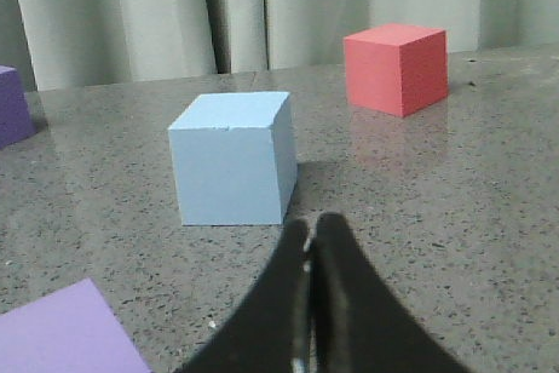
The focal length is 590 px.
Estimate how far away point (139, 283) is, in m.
0.298
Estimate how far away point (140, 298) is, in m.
0.287
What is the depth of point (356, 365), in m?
0.068
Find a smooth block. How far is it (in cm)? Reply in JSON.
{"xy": [232, 142], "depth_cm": 32.5}
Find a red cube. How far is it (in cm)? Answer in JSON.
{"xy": [396, 61], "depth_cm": 46.1}
